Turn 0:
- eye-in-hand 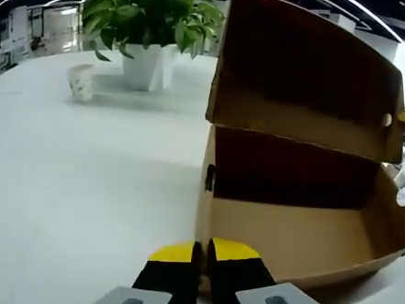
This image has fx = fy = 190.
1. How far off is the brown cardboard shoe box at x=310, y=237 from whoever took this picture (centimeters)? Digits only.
20.1
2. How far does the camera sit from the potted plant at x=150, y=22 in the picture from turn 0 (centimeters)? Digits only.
33.9
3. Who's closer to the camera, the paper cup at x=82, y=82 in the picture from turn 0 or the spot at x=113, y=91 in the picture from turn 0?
paper cup at x=82, y=82 in the picture from turn 0
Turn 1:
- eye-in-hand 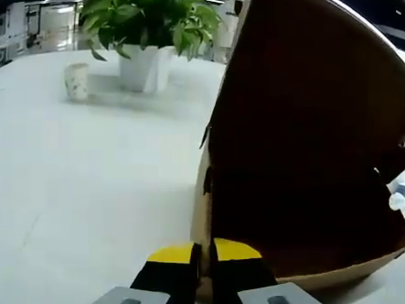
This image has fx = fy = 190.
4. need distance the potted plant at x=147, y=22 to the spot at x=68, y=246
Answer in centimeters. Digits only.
42.4
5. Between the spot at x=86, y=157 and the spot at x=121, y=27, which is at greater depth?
spot at x=121, y=27
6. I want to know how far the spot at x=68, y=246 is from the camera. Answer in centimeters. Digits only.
15.1
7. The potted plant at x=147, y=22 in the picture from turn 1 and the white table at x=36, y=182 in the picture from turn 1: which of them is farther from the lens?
potted plant
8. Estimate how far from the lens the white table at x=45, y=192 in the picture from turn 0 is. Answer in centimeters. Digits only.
20.1
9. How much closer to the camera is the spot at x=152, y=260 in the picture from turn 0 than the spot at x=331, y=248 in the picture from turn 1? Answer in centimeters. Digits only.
10.0
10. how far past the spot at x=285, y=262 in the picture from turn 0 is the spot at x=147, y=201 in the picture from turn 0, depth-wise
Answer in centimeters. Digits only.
5.3
